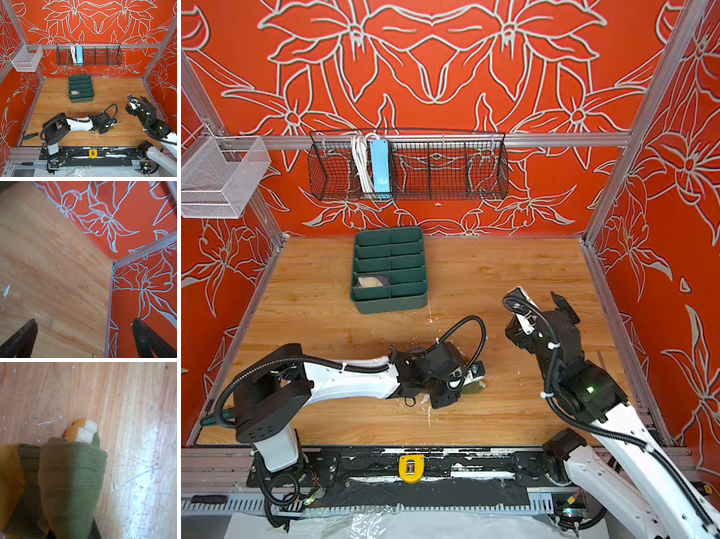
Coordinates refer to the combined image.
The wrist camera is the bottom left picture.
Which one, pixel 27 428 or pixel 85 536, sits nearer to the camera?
pixel 85 536

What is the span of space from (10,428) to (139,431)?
0.458 feet

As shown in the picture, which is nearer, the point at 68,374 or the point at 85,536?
the point at 85,536

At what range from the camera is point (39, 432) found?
0.392ft

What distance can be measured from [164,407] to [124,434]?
41mm

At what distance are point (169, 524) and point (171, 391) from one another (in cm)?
10.9

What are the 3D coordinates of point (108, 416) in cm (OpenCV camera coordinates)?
(1.9, -3.1, 11.6)

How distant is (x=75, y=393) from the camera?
11.9 centimetres

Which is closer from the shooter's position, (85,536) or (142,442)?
(85,536)

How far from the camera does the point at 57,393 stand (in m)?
0.121

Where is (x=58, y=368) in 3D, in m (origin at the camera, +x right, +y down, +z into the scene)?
(-0.034, -0.085, 0.122)

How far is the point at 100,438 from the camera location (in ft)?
0.378

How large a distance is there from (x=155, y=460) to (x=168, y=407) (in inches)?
1.84

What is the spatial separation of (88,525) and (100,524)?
56mm

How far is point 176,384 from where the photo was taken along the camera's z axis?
114 mm

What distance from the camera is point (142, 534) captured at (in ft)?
0.355

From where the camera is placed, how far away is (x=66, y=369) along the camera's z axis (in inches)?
4.79

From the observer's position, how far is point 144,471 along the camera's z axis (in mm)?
111

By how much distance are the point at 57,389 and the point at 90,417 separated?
4.8cm

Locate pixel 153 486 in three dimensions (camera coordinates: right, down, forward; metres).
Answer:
(0.056, 0.029, 0.110)

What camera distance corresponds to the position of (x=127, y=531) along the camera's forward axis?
10.9 cm
